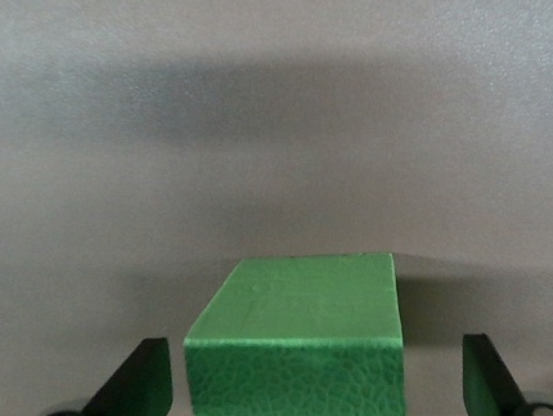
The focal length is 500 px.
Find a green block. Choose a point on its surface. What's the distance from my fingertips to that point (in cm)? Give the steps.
Where the fingertips would meet: at (317, 342), depth ≈ 16.4 cm
Green block: at (293, 352), depth ≈ 13.4 cm
Forward = object depth - fingertip depth = 13.4 - 16.4 = -3.0 cm
Right of the fingertips ≈ -0.4 cm
Down from the fingertips ≈ -0.8 cm
Distance = √(forward² + right² + down²) = √((-3.0)² + (-0.4)² + (-0.8)²) = 3.1 cm
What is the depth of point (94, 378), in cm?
20.9
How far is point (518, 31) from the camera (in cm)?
16.8
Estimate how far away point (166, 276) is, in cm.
19.7
